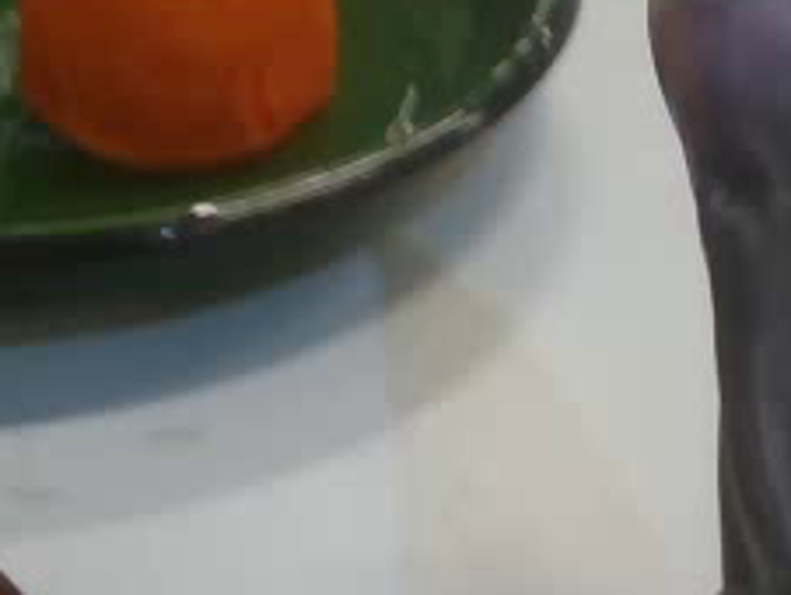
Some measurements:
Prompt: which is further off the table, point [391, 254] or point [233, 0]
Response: point [233, 0]

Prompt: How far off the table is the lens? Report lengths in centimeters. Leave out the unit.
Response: 22.1

